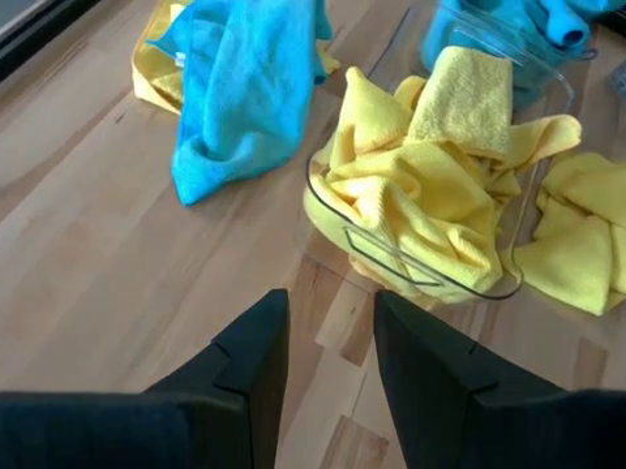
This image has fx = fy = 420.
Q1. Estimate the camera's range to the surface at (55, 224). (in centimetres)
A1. I'd say 33.7 centimetres.

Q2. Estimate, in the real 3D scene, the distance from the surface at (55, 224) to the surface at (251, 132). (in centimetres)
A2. That's roughly 18.5 centimetres.

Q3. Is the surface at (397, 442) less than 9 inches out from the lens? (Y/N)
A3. N

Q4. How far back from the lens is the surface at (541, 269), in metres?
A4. It's roughly 0.417 metres from the lens.

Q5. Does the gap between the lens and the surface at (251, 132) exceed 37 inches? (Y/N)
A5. N

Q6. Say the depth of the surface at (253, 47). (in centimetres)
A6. 39.8 centimetres or so.

